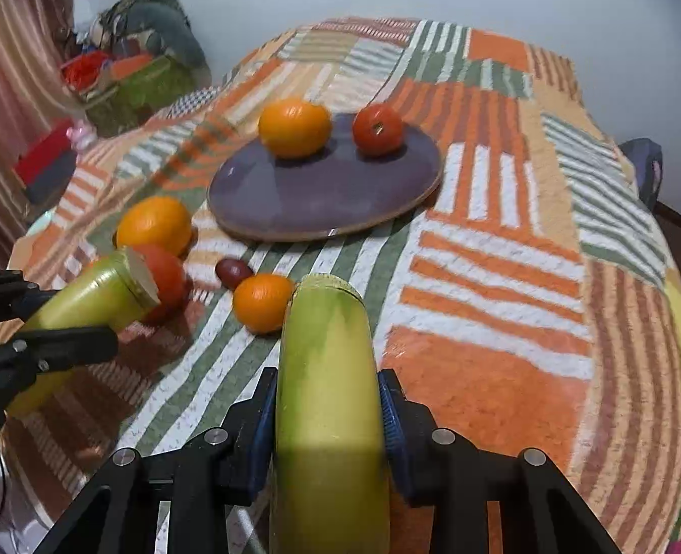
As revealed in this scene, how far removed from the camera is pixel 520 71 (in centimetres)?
36.9

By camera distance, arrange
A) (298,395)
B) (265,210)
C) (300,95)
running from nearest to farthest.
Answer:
1. (298,395)
2. (265,210)
3. (300,95)

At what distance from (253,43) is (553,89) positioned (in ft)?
4.38

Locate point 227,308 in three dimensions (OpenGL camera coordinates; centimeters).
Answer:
(-6.5, -1.7, -17.1)

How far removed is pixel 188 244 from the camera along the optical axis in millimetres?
218

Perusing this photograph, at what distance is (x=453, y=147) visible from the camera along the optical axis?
253mm

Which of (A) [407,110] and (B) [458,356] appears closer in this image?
(B) [458,356]

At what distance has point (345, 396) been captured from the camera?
8.9 centimetres

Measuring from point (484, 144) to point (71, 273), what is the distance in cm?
40.9

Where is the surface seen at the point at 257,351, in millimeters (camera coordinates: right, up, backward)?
(-42, -37, -150)

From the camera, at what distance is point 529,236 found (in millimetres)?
180

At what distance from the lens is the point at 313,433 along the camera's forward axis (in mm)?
80

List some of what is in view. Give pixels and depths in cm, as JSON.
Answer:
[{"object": "big tomato", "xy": [169, 276], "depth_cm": 16.3}, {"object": "purple plate", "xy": [325, 200], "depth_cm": 22.4}, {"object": "grape", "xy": [233, 273], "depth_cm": 17.5}]

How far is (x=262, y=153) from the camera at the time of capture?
0.28 m

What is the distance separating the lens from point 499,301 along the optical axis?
0.511ft

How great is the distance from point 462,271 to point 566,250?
8.5 centimetres

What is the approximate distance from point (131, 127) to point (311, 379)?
161.4 centimetres

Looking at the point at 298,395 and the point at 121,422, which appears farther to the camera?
the point at 121,422
